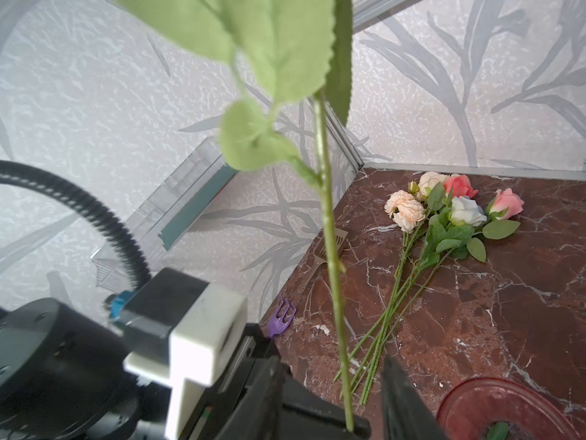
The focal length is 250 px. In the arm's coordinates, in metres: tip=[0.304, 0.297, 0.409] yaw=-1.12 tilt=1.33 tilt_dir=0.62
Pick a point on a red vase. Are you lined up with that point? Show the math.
Red vase: at (483, 401)
Going straight down, the gripper lands: below the picture
Gap right in the picture: about 0.030 m
Gap up in the picture: about 0.022 m
Picture right, in the arm's axes = (cos(yaw), sin(yaw)) = (cos(-1.12), sin(-1.12)) = (0.436, -0.900)
Picture up, in the arm's axes = (-sin(yaw), cos(yaw)) = (0.900, 0.436)
Move = gap right * picture right + gap up * picture up = 0.030 * (0.436, -0.900) + 0.022 * (0.900, 0.436) = (0.033, -0.017) m
Target = tip + move = (0.304, 0.297) + (0.033, -0.017) = (0.337, 0.280) m
Length of the move = sqrt(0.033^2 + (-0.017)^2) = 0.037 m
Lined up (within 0.02 m)? 0.037 >= 0.02, so no
